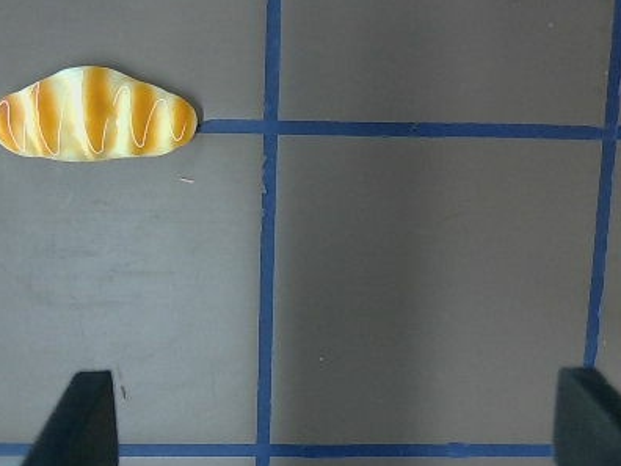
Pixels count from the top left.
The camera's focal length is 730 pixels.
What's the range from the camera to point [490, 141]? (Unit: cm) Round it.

~50 centimetres

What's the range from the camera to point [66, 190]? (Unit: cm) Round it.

~49 centimetres

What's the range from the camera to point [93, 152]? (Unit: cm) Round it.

~46 centimetres

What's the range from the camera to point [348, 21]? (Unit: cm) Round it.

~48 centimetres

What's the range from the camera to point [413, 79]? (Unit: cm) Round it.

~49 centimetres

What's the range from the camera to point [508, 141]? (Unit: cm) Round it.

~50 centimetres

